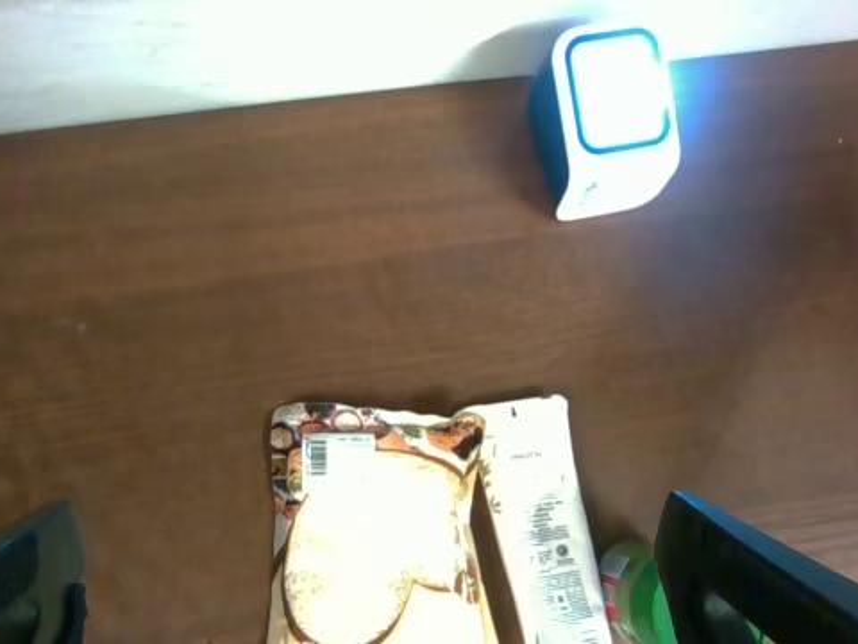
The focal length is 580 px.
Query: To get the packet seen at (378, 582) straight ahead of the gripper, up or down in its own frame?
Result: Down.
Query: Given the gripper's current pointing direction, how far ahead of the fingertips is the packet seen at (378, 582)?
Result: 0.19 m.
